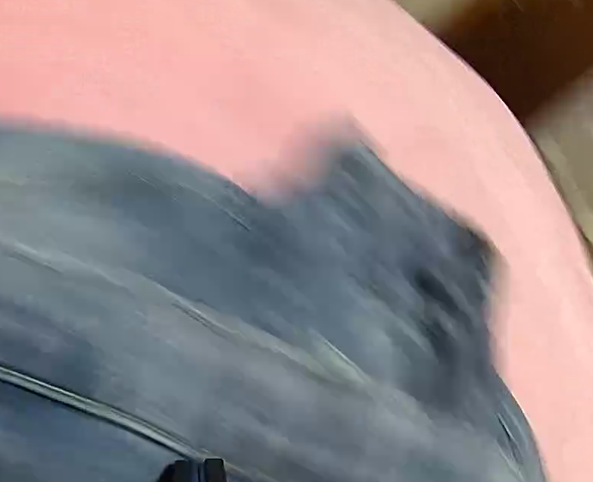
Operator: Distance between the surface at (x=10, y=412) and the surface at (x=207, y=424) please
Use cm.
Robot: About 4.9 cm
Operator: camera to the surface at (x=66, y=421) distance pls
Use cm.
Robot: About 8.9 cm
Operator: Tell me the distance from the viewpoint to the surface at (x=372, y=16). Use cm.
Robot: About 72.4 cm
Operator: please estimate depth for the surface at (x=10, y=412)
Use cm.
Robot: About 8.3 cm
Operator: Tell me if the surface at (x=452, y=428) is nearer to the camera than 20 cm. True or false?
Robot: True
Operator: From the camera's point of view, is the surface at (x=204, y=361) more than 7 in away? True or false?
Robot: False
